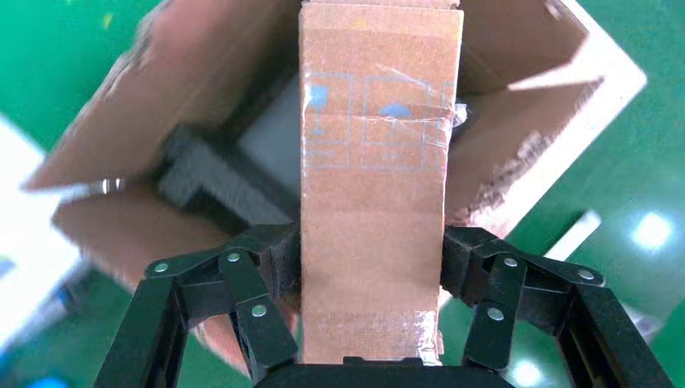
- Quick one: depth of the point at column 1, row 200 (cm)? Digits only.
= 51.9
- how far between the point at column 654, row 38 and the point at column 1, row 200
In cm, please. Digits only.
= 99.5
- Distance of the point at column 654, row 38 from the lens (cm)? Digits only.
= 51.4
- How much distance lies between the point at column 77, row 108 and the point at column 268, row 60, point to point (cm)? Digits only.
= 28.4
